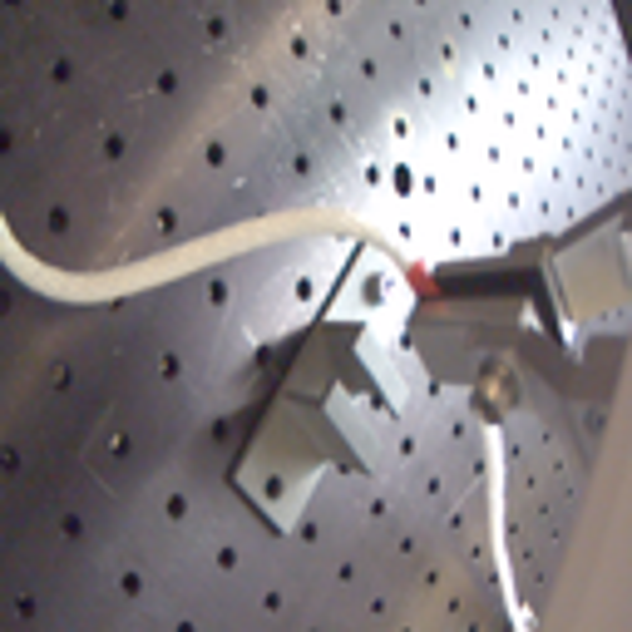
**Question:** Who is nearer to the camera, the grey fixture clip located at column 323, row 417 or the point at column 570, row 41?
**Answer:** The grey fixture clip located at column 323, row 417

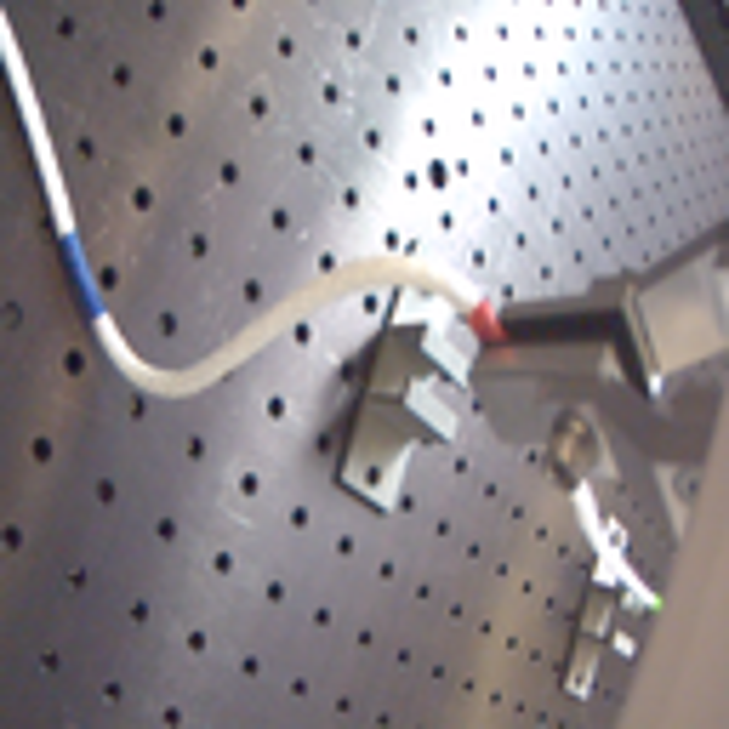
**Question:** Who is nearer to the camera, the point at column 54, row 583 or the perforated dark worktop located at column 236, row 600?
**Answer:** The point at column 54, row 583

